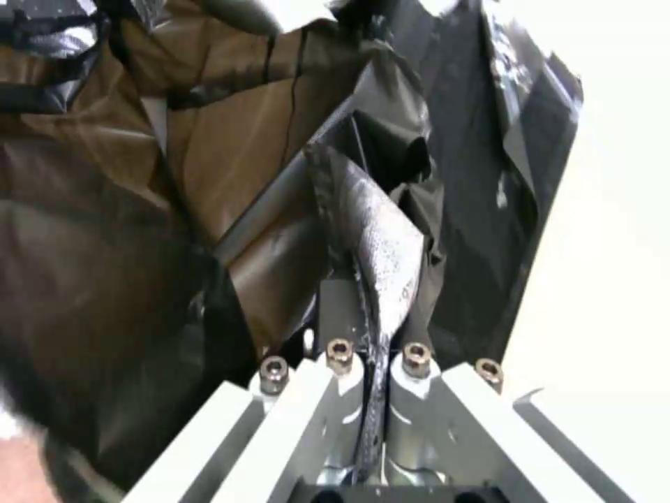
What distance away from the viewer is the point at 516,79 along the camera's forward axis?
28.1 centimetres

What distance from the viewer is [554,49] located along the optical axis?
0.988 ft

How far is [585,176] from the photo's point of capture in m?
0.306

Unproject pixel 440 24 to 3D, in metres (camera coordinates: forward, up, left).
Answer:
(0.292, 0.146, -0.090)

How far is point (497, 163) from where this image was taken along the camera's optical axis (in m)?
0.287

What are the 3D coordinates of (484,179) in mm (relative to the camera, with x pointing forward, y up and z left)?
(289, 46, -126)

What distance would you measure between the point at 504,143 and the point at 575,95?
3.14 inches

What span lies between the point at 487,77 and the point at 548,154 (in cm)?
7.1

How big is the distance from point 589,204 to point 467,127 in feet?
0.426

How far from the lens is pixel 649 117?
0.285 metres

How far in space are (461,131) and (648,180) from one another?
0.166 m

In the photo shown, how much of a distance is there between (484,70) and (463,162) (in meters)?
0.059

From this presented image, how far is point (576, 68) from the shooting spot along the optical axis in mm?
298

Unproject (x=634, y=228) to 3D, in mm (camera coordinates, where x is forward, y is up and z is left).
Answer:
(302, 16, -266)

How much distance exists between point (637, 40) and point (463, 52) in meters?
0.141

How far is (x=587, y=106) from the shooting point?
29.9cm

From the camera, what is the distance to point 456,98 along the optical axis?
28.8 centimetres

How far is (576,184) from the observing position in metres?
0.308
